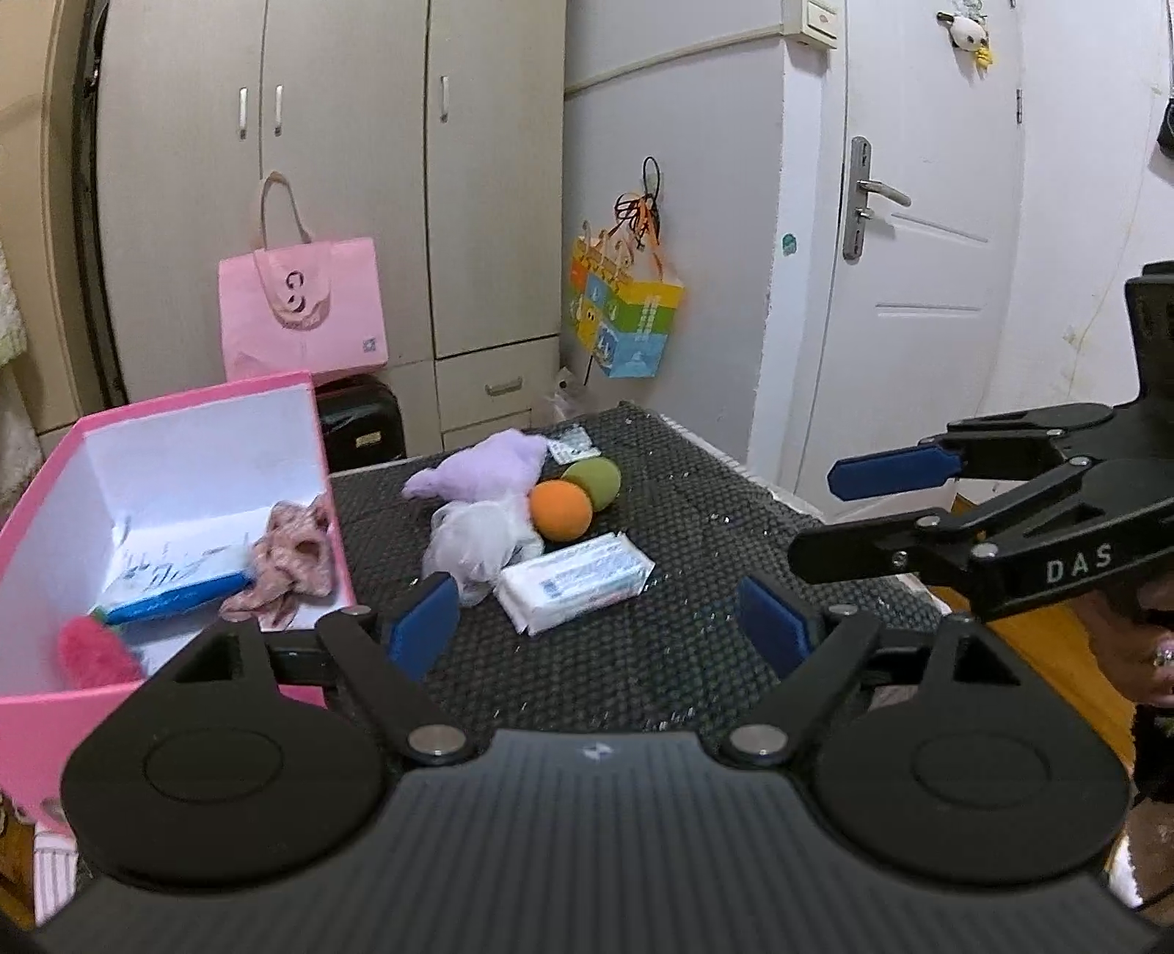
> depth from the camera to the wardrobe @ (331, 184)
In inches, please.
It's roughly 35.6 inches from the lens.
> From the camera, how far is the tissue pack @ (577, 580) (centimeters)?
Looks like 31.5 centimeters.
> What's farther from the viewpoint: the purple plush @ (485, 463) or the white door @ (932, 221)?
The white door is further.
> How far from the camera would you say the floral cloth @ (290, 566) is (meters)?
0.273 meters.
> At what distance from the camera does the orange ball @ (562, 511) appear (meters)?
It's roughly 0.370 meters from the lens.
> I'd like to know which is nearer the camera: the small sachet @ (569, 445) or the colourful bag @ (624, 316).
The small sachet is nearer.
